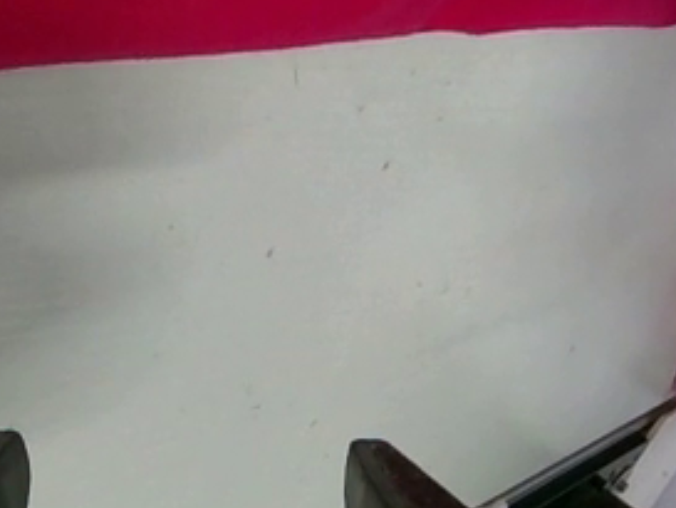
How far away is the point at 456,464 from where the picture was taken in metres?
0.417

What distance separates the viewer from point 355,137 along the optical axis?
227 mm

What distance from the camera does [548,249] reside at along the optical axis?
35.7 cm

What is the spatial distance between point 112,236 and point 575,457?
1.453 feet

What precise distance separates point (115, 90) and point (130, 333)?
0.058 metres

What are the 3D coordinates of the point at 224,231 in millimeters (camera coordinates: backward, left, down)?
(-206, 24, -5)

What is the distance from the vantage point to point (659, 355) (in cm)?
58.2

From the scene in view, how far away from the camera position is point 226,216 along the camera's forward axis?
204mm

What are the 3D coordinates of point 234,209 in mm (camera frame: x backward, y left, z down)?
(-206, 22, -9)

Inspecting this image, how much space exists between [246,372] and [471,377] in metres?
0.147

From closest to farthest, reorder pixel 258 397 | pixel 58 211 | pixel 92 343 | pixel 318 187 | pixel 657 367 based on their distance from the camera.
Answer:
pixel 58 211 < pixel 92 343 < pixel 318 187 < pixel 258 397 < pixel 657 367

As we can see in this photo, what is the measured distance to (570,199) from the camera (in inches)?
13.68

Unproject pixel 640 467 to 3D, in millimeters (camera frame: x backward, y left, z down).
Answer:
(-701, -212, 152)

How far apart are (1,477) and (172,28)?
7.8cm

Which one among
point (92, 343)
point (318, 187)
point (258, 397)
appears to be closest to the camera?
point (92, 343)

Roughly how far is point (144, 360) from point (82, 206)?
4.9cm

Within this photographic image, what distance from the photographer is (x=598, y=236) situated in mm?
391

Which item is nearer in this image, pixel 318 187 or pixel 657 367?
pixel 318 187

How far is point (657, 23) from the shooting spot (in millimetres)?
305

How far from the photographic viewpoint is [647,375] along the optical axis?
590mm

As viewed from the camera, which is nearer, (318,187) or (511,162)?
(318,187)

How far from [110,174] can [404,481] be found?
0.083 meters

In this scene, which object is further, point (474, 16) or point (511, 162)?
point (511, 162)
